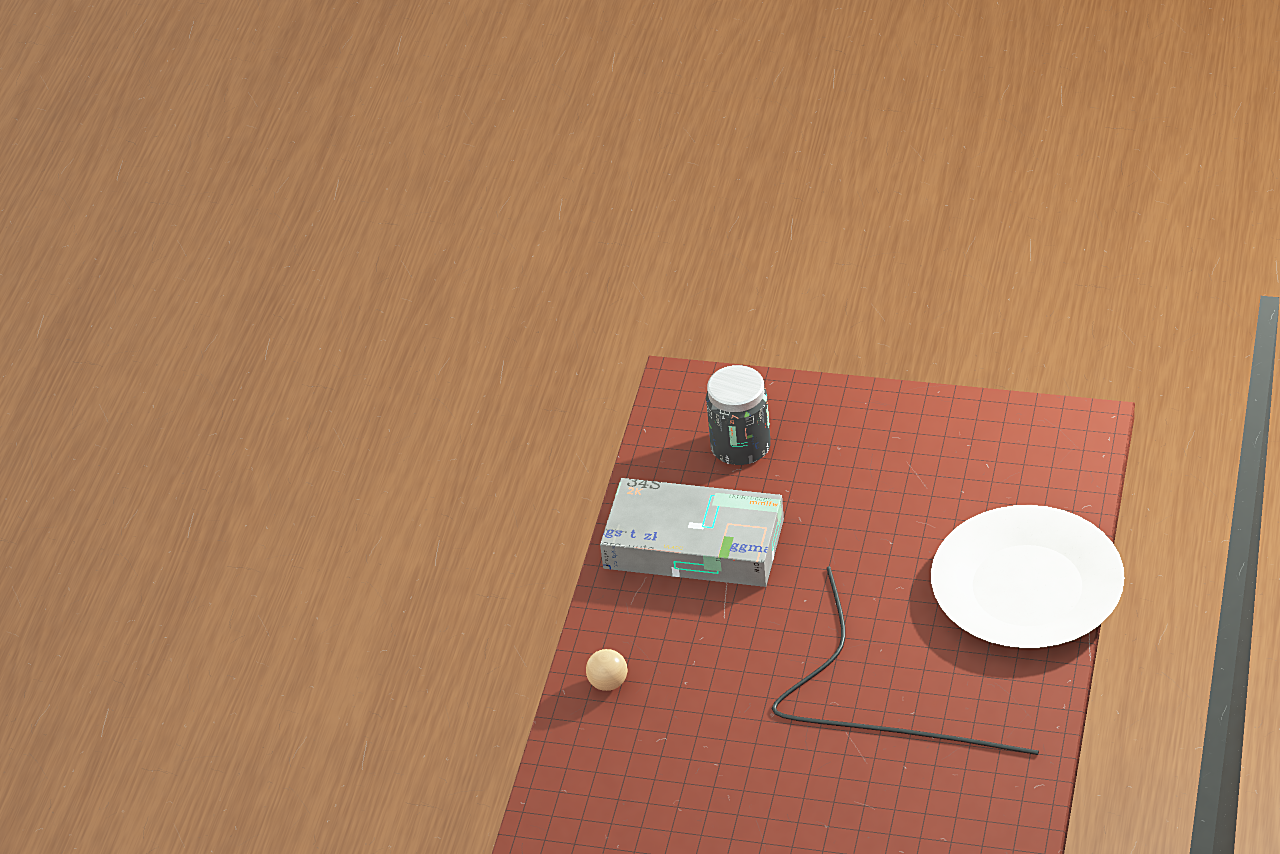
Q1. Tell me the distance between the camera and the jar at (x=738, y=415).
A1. 341 centimeters.

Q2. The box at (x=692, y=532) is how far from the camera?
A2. 335 centimeters.

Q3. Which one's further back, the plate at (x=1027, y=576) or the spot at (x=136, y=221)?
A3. The spot at (x=136, y=221).

